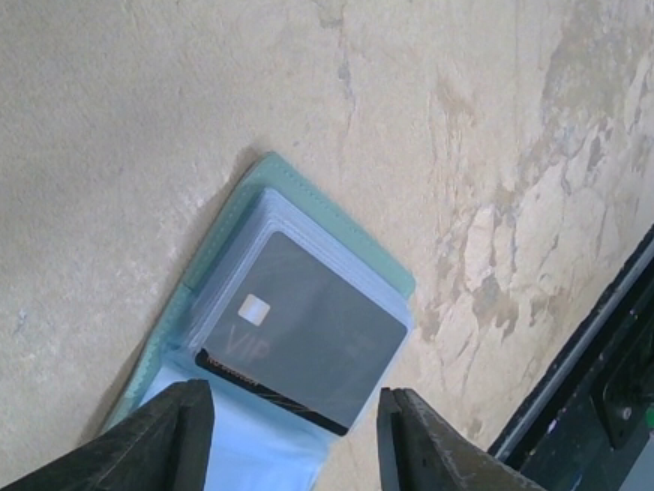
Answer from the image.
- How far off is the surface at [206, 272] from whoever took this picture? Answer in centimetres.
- approximately 23.1 centimetres
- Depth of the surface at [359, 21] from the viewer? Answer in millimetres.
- approximately 267 millimetres
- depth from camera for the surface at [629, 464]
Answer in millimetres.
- approximately 495 millimetres
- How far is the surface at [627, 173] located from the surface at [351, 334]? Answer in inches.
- approximately 10.9 inches
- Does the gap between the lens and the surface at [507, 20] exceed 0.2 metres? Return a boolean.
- true
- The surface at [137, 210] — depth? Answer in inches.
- approximately 8.5 inches
